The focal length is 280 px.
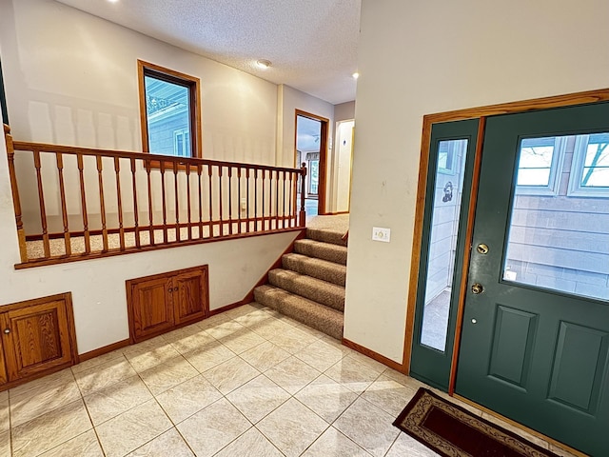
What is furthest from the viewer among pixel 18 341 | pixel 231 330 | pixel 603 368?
pixel 231 330

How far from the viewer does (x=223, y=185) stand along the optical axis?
4395 millimetres

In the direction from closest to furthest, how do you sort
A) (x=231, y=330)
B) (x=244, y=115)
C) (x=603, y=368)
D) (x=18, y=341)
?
1. (x=603, y=368)
2. (x=18, y=341)
3. (x=231, y=330)
4. (x=244, y=115)

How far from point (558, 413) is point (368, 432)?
1145 millimetres

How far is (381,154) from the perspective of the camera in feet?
7.43

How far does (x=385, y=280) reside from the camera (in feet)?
7.72

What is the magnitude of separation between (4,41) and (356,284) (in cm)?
399

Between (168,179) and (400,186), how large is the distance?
3.15 metres

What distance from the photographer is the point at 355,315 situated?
2.60 m

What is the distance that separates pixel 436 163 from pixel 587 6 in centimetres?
101

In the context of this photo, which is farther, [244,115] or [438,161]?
[244,115]

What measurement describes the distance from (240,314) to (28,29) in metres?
3.58

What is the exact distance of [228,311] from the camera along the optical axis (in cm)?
342

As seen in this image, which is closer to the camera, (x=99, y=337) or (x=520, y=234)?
(x=520, y=234)

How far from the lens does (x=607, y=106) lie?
1.41m

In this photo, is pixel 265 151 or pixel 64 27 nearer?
pixel 64 27

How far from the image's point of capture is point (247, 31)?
315 centimetres

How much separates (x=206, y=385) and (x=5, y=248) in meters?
1.75

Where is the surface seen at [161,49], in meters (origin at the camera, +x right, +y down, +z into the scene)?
(-1.82, -2.28, 3.51)

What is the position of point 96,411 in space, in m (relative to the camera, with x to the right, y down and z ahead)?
(-1.39, 1.22, 1.84)

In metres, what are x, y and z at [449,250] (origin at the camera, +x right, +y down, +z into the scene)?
(1.07, 0.17, 2.04)

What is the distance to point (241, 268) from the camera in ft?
11.6

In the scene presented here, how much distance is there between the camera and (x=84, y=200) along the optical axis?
2.32 m
